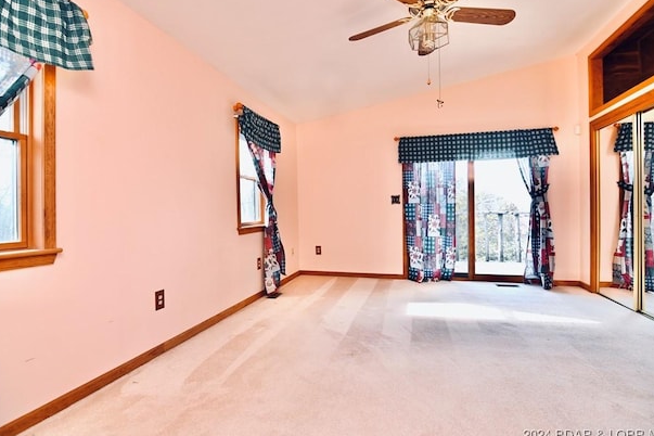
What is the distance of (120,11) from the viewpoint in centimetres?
199

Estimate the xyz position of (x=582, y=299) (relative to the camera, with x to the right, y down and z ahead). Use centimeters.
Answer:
(268, 85, 341)

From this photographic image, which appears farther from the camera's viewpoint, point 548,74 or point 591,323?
point 548,74

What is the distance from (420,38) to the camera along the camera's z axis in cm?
201

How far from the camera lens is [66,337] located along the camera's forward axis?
5.57 ft

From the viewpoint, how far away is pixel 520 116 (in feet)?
13.4

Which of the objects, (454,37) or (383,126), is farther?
(383,126)

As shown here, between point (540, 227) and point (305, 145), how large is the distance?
3256 mm

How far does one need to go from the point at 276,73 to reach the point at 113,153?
171cm

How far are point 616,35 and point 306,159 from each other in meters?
3.65

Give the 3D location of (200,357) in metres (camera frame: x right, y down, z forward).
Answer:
(-0.86, 0.94, 2.24)

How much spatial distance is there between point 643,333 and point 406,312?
1.79m

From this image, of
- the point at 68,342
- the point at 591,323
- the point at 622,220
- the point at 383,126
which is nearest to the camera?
the point at 68,342

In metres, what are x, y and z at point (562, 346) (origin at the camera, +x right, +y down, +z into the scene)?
(1.66, 0.90, 2.30)

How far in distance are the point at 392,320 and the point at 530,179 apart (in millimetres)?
2599

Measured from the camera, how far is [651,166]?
291 cm

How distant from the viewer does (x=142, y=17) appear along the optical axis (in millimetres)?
2136

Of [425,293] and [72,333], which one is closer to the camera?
[72,333]

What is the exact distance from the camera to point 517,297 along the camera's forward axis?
354 centimetres

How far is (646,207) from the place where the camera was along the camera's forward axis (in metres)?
2.95

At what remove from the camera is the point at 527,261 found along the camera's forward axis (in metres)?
4.10

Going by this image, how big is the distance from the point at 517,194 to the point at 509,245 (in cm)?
66

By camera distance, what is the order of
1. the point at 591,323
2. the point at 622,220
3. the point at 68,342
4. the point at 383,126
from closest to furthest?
the point at 68,342, the point at 591,323, the point at 622,220, the point at 383,126
